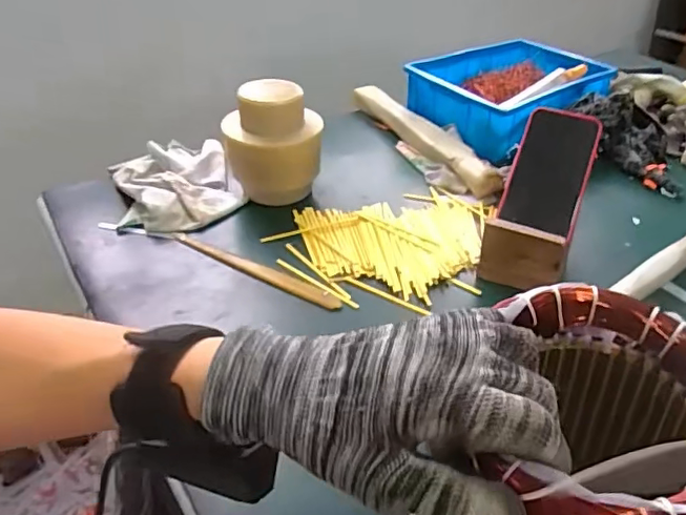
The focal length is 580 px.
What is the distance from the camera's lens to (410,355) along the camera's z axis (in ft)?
0.771

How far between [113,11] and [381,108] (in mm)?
755

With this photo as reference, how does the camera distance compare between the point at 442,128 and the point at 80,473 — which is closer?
the point at 442,128

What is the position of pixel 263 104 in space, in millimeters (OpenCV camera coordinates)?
(-83, -161, 625)

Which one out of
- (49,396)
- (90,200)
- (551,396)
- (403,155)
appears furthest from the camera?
(403,155)

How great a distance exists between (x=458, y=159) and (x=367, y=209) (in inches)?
5.60

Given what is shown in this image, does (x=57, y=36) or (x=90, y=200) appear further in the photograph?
(x=57, y=36)

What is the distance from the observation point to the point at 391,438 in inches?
9.05

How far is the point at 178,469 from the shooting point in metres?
0.314

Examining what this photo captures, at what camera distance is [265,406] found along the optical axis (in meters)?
0.251

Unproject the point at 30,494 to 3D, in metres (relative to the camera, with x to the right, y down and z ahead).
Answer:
(-0.487, 0.373, 0.985)

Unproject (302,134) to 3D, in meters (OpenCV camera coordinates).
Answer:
(-0.045, -0.138, 0.658)

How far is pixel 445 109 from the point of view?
0.790 meters

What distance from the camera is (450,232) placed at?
633 mm

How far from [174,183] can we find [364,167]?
0.257 metres

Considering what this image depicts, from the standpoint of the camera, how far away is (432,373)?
22.6 centimetres

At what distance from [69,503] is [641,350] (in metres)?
0.950

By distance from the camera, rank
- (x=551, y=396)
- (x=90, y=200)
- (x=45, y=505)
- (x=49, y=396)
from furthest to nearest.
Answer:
(x=45, y=505) → (x=90, y=200) → (x=49, y=396) → (x=551, y=396)

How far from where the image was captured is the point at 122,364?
10.95 inches

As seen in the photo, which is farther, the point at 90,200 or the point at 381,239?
the point at 90,200

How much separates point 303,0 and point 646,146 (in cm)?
89.9

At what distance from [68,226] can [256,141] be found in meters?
0.221

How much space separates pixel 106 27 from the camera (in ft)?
4.326
